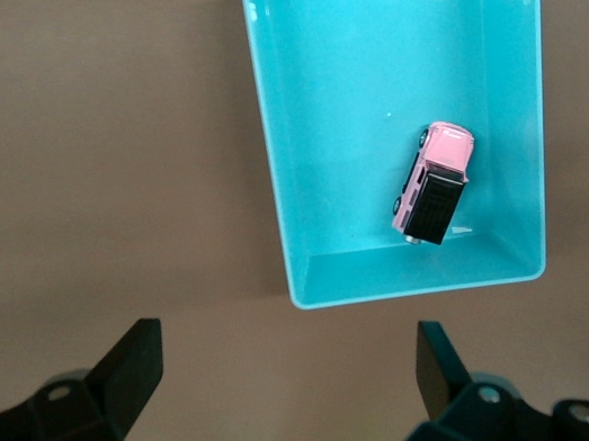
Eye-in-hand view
Query: What's your best estimate of how long the jeep is? Tell me briefly.
Result: About 5.2 inches.
Query: How wide is the jeep, so I know how far to open the claw? Answer in a sentence.
Result: My estimate is 2.3 inches.
Query: What's the camera depth reading for the jeep? Tell me briefly.
Result: About 17.2 inches from the camera.
